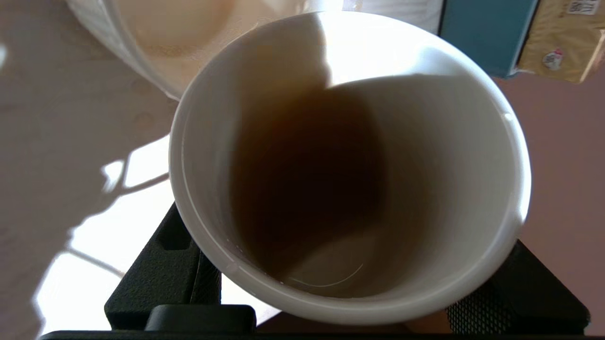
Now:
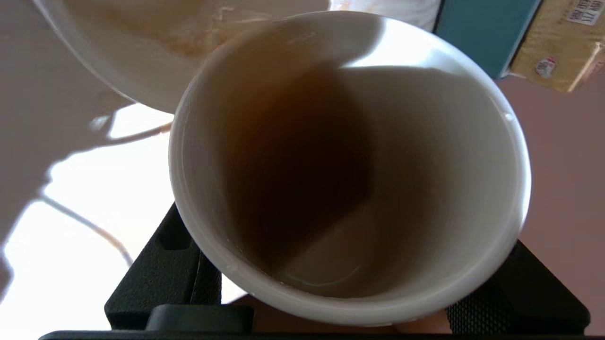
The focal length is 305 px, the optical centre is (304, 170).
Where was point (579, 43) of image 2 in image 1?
[583, 32]
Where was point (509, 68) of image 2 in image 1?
[517, 65]
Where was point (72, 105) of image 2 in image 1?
[113, 127]
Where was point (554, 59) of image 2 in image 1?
[561, 51]
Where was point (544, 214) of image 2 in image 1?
[576, 211]
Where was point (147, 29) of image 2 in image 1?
[177, 55]
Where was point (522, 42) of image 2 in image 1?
[527, 39]
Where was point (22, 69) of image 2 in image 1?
[74, 97]
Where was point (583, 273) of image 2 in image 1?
out of view
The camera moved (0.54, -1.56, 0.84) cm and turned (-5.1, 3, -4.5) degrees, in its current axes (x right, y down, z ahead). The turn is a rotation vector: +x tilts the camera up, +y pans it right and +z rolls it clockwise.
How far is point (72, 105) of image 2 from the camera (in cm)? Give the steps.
Match in image 1: (113, 127)
Lens distortion: small
Without the rotation = (113, 127) rotated by (5.1, -3, 4.5) degrees = (91, 80)
Parallax in y = 80 − 105 = -25 px
Pixels from centre = 80 − 170 = -90 px
Depth = (focal length × move down − pixels from centre × move ahead) ÷ parallax = (305 × (-1.56) − (-90) × 0.84) ÷ (-25) = (-475.8 − (-75.6)) ÷ (-25) = -400.2 ÷ (-25) = 16.0 cm
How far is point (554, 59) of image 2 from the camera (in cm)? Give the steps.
Match in image 1: (561, 51)
Lens distortion: small
Without the rotation = (561, 51) rotated by (5.1, -3, 4.5) degrees = (553, 45)
Parallax in y = 45 − 59 = -14 px
Pixels from centre = 45 − 170 = -125 px
Depth = (focal length × move down − pixels from centre × move ahead) ÷ parallax = (305 × (-1.56) − (-125) × 0.84) ÷ (-14) = (-475.8 − (-105)) ÷ (-14) = -370.8 ÷ (-14) = 26.5 cm
